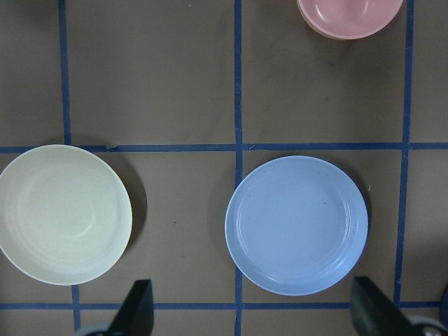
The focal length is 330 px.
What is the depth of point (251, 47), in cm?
45.6
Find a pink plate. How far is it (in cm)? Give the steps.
Location: (337, 19)
Edge pixels: (305, 19), (391, 19)
Size in pixels = 391 - 305 = 86 px
True size ≈ 10.5 cm
Distance = focal length * true size / size in pixels = 330 * 10.5 / 86 = 40.3 cm
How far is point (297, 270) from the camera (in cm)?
48.1
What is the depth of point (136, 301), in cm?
12.5
